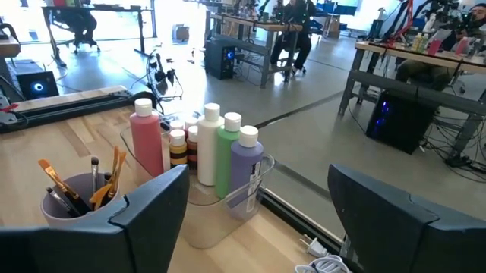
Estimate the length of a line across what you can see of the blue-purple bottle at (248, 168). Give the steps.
Physical size ≈ 4.4 cm
Edge pixels: (231, 168), (259, 169)
Apparent size = sqrt((259 - 231)^2 + (169 - 168)^2) = 28 px
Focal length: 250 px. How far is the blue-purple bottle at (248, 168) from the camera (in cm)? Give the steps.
Depth = focal length * physical size / apparent size = 250 * 4.4 / 28 = 39.3 cm
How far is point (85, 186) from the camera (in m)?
0.30
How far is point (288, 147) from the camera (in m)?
2.18
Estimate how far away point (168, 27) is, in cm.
478.1
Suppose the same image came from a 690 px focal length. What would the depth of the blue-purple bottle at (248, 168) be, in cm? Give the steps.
Depth = focal length * physical size / apparent size = 690 * 4.4 / 28 = 108.4 cm
